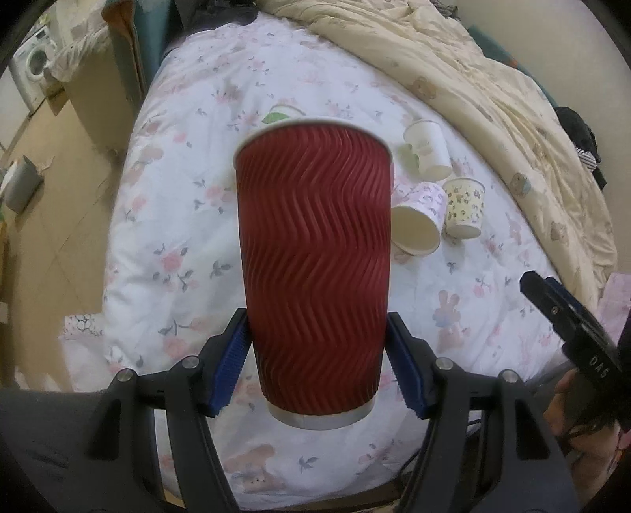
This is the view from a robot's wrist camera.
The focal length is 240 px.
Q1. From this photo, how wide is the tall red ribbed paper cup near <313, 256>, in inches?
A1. 2.5 in wide.

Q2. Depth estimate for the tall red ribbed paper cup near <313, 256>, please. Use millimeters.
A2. 85 mm from the camera.

